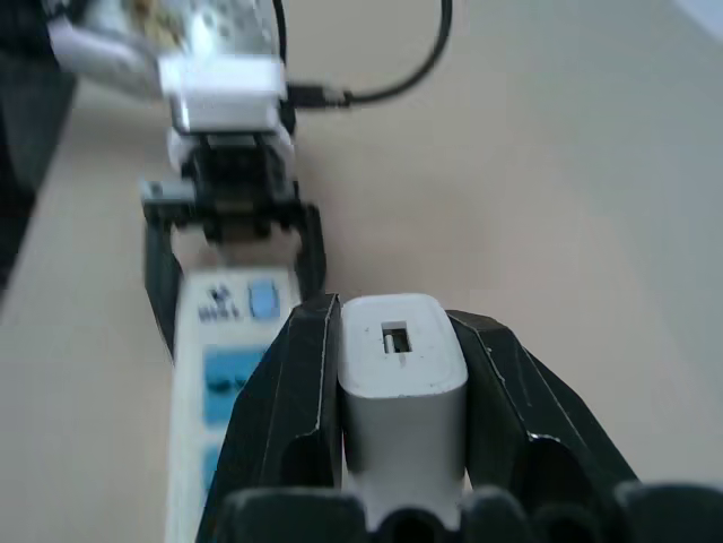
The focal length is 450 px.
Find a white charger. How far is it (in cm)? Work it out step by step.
Position in the image: (402, 370)
Endpoints: (344, 412), (465, 410)
Size in pixels = √((465 − 344)² + (412 − 410)²) = 121 px
Physical size ≈ 2.0 cm
Depth = focal length × physical size ÷ size in pixels = 450 × 2.0 ÷ 121 = 7.4 cm
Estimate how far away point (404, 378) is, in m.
0.074
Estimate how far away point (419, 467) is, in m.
0.078
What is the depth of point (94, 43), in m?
0.238
